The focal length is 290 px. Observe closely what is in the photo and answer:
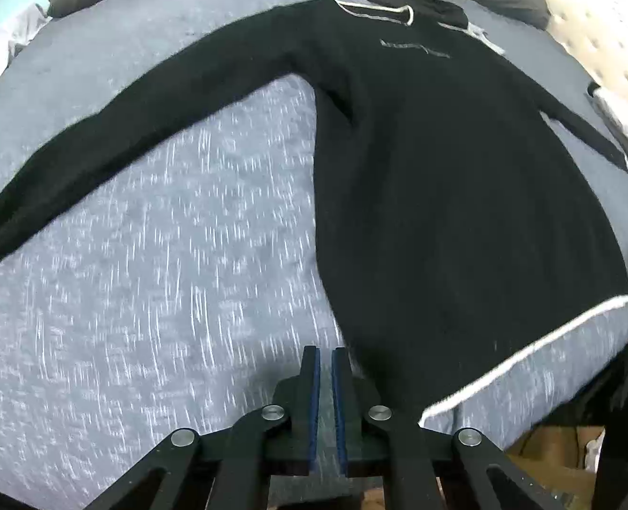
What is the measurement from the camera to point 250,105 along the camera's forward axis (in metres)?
0.237

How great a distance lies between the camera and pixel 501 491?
0.042 meters

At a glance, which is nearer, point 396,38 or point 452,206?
point 452,206

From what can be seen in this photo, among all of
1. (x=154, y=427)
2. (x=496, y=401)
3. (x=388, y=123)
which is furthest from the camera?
(x=388, y=123)

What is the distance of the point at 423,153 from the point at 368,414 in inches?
8.54

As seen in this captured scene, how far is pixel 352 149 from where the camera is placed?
8.45 inches

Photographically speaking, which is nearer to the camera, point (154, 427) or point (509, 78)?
point (154, 427)

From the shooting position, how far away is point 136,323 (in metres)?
0.144

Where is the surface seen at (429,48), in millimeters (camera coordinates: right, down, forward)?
(165, -310, 330)

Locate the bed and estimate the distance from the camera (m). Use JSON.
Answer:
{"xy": [156, 285], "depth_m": 0.157}

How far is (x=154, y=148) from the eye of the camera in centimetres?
20.3

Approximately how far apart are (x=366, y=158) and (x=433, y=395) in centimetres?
17.0

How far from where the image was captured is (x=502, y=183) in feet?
0.762

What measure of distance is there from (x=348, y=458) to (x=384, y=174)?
0.190 meters

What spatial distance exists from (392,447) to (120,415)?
15.1 centimetres

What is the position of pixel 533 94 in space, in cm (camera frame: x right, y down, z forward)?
(37.3, -28.9, 34.3)

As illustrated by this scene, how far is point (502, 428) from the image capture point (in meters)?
0.150

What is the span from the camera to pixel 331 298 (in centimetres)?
16.5
